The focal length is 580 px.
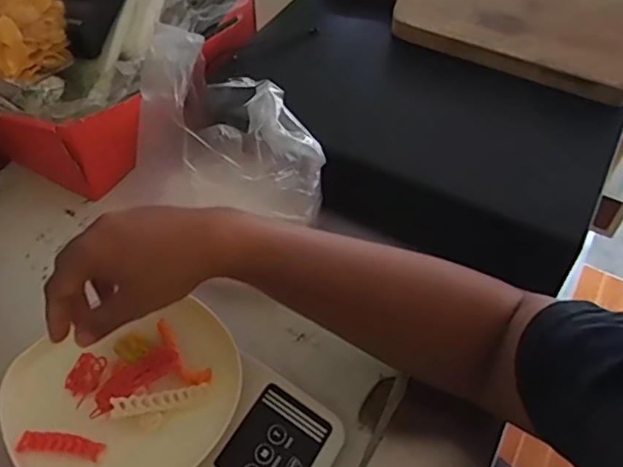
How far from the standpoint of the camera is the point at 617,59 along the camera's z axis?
511 mm

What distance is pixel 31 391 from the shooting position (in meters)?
0.411

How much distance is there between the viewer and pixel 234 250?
14.27 inches

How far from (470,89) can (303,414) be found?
1.103 feet

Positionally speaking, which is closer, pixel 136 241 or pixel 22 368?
pixel 136 241

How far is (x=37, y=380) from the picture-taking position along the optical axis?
414mm

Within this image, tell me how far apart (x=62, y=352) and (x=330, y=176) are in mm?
258

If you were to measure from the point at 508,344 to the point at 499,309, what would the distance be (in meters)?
0.022

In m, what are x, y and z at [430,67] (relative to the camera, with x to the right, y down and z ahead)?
(0.119, -0.167, 0.570)

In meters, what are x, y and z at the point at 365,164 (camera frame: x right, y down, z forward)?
(0.045, -0.059, 0.484)

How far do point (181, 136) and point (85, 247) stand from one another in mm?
114

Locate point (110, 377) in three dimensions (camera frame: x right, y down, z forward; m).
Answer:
(-0.144, 0.101, 0.417)

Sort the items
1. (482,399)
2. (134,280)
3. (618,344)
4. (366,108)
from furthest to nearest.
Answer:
1. (366,108)
2. (482,399)
3. (134,280)
4. (618,344)

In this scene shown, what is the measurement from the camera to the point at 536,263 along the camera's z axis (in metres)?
0.456

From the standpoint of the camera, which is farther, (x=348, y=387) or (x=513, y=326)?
(x=348, y=387)

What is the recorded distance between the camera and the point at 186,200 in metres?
0.456

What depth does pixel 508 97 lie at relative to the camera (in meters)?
0.545

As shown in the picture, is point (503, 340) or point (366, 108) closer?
point (503, 340)

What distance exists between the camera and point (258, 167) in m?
0.424

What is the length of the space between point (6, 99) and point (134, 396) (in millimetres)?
288

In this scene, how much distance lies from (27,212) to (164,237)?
28.8cm

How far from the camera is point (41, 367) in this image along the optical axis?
1.375 ft

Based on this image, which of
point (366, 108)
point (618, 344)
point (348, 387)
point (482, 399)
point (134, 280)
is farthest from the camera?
point (366, 108)
